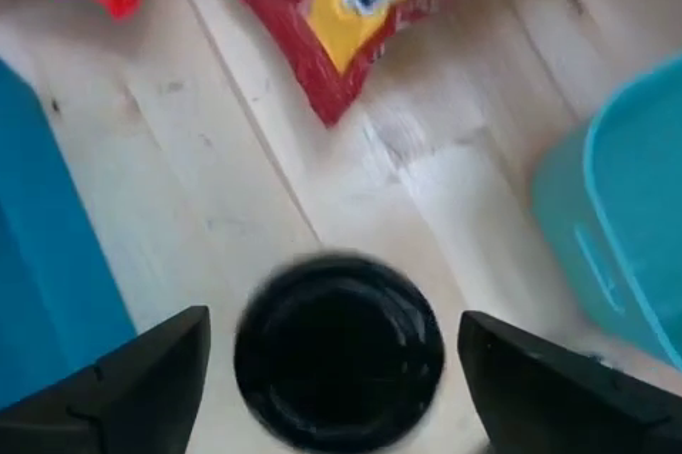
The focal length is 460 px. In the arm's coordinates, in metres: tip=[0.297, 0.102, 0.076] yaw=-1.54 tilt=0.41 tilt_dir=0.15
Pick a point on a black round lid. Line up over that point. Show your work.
Black round lid: pixel (339, 355)
Where the gripper would land: (338, 327)
Error right in the picture: about 0.000 m
Error up in the picture: about -0.004 m
Picture right, in the arm's axes = (cos(yaw), sin(yaw)) = (cos(-1.54), sin(-1.54)) = (0.031, -1.000)
Picture up, in the arm's axes = (-sin(yaw), cos(yaw)) = (1.000, 0.031)
Move = error right * picture right + error up * picture up = 0.000 * (0.031, -1.000) + (-0.004) * (1.000, 0.031) = (-0.004, 0.000) m
Target = tip + move = (0.297, 0.102) + (-0.004, 0.000) = (0.293, 0.102) m
Distance to move = sqrt((-0.004)^2 + 0.000^2) = 0.004 m
Lined up before moving (within 0.02 m)? 0.004 < 0.02, so yes
